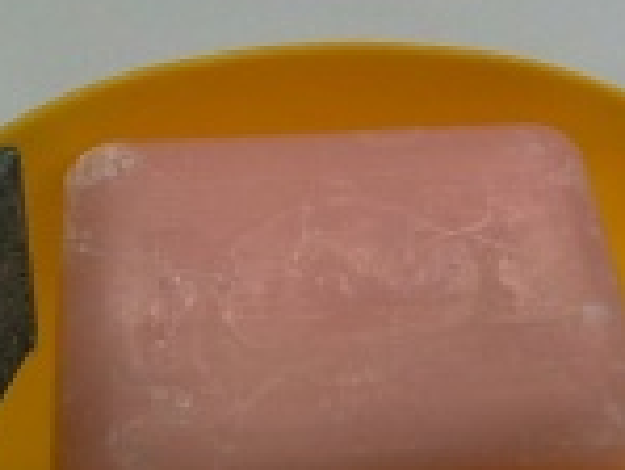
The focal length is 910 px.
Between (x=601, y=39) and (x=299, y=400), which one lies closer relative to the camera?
(x=299, y=400)

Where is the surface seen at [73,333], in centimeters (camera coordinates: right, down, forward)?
(-3.1, 1.2, 11.8)

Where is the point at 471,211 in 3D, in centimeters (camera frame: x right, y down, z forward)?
(2.2, -0.3, 12.6)

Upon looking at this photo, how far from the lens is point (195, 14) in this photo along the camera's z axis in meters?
0.206

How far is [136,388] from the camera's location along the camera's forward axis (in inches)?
4.49

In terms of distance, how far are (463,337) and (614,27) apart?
124 millimetres

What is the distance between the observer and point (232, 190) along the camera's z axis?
12.6cm

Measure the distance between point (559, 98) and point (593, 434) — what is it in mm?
51

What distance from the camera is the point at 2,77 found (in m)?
0.196

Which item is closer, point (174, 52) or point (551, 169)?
point (551, 169)

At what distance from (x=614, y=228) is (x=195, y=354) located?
0.232ft

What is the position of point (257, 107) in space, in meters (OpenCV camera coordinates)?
(-0.008, -0.020, 0.137)

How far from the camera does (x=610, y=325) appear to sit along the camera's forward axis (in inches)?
4.74

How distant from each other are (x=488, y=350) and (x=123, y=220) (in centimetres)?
5.1

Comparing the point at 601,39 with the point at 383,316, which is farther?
the point at 601,39

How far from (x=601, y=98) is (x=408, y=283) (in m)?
0.044

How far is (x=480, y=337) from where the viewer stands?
11.9 centimetres

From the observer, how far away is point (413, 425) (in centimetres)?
11.4

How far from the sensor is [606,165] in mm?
141

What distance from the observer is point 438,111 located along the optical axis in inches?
5.52
